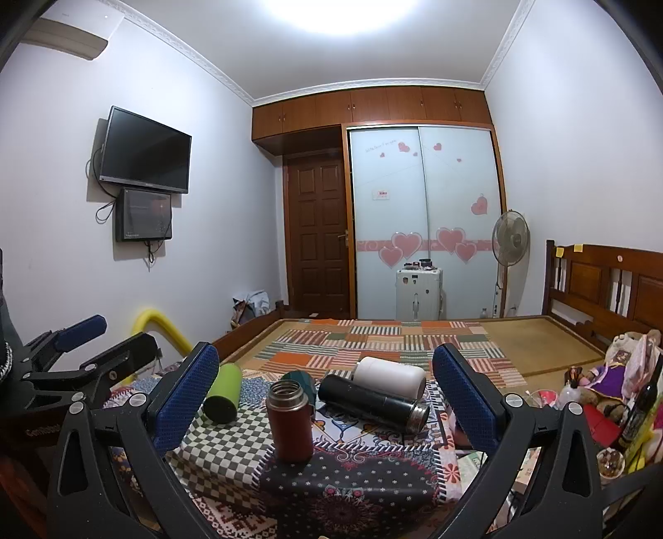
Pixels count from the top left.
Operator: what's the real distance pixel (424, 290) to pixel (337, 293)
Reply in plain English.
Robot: It's about 1.36m.
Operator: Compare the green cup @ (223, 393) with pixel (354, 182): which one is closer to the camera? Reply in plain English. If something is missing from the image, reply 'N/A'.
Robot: I'd say the green cup @ (223, 393).
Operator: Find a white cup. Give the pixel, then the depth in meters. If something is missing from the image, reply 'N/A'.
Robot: (389, 375), 0.44m
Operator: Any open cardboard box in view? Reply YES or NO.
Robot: NO
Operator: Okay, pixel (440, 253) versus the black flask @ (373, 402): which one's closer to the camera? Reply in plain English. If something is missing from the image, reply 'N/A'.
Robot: The black flask @ (373, 402), by the look of it.
